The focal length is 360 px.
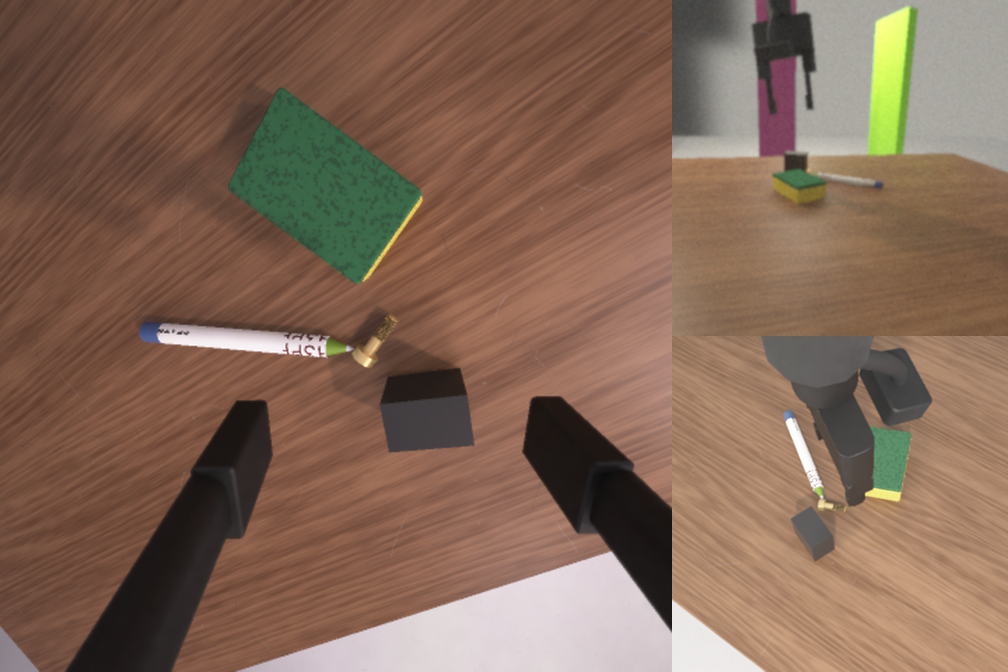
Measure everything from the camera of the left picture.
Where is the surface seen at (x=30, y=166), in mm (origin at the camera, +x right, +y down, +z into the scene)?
(-204, -113, 259)

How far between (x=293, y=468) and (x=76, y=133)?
26.4cm

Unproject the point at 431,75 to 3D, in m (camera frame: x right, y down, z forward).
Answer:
(0.051, -0.137, 0.187)

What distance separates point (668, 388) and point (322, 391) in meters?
0.206

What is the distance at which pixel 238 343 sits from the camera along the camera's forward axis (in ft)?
0.779

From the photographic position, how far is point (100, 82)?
0.763 feet

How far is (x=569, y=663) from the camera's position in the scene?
101.3cm

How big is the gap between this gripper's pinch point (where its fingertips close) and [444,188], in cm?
15.4

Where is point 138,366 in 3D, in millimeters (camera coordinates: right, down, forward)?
(-144, 22, 278)

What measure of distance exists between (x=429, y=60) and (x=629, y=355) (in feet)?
0.642

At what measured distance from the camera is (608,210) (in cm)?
18.1

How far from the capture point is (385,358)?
0.230m

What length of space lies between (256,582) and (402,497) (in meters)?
0.151

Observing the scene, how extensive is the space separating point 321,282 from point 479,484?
170 mm

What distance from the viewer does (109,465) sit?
30.8 cm

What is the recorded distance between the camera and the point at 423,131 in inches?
7.64

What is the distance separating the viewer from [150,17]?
0.216 meters

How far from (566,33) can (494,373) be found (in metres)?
0.178

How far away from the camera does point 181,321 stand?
260 mm
